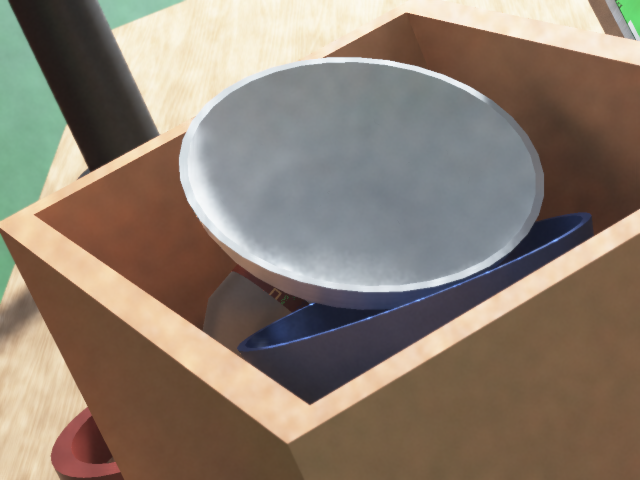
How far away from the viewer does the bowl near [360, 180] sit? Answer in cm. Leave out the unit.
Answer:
76.8
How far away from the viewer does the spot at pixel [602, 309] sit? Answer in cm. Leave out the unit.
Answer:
56.7
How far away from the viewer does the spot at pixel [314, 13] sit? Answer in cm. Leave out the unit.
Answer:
155.3
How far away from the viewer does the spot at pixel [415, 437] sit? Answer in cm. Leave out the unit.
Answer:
55.1
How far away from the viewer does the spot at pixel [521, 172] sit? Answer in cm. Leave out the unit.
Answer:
73.9
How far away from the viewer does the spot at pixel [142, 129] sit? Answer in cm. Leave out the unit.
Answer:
125.6
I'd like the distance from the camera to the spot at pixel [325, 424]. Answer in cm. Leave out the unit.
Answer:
54.0
